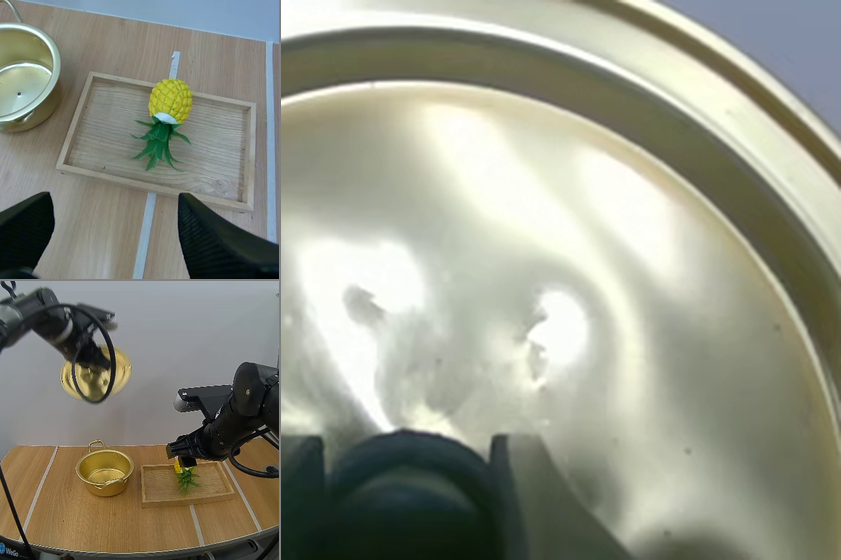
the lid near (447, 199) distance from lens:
15.4cm
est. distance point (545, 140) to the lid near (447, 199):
1.9cm
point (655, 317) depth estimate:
15.5cm
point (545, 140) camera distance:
15.6cm
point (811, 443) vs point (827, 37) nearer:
Point (811, 443)
